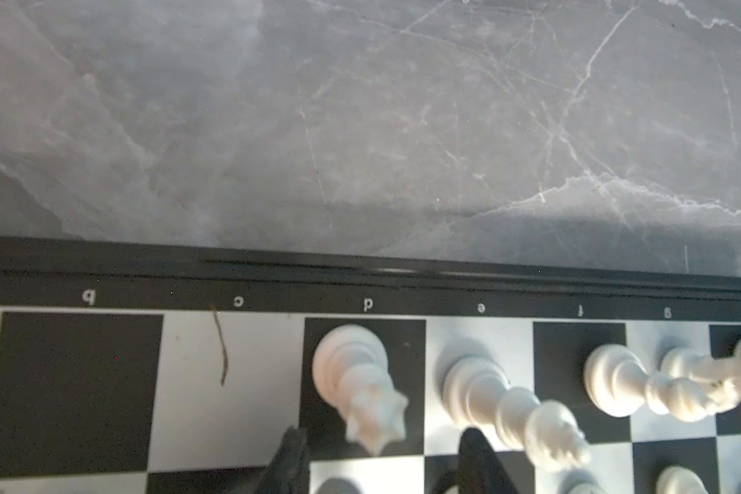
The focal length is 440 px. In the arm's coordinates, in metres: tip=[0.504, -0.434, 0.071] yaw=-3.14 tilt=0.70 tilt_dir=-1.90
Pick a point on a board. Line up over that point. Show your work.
Board: pixel (452, 287)
Where the gripper would land: (354, 421)
Gap right in the picture ≈ 0.028 m
Gap up in the picture ≈ 0.034 m
Picture right, in the arm's axes = (cos(yaw), sin(yaw)) = (cos(-3.14), sin(-3.14)) = (-1.000, -0.002)
Picture up, in the arm's axes = (-sin(yaw), cos(yaw)) = (0.002, -1.000)
Move = gap right × picture right + gap up × picture up = 0.028 × (-1.000, -0.002) + 0.034 × (0.002, -1.000) = (-0.028, -0.034) m
Target = tip + move = (0.504, -0.434) + (-0.028, -0.034) = (0.476, -0.468) m
Length of the move = √((-0.028)² + (-0.034)²) = 0.044 m
Lined up already (within 0.02 m)? 0.044 ≥ 0.02, so no
